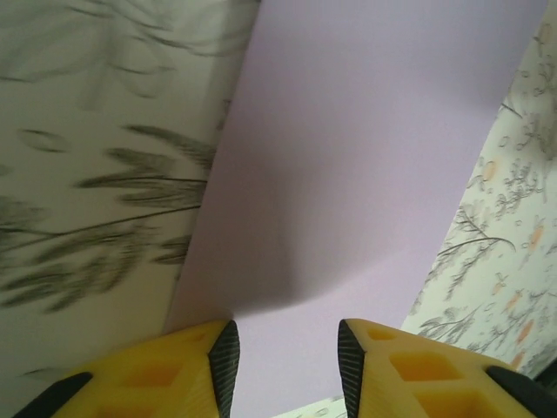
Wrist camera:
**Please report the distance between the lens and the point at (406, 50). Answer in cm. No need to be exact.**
9 cm

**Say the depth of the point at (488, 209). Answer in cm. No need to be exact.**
15 cm

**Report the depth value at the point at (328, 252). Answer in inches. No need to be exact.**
4 in

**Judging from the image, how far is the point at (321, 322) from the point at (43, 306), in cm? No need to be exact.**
8 cm

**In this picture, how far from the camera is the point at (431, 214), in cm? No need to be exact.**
13 cm

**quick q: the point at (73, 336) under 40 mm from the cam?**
No

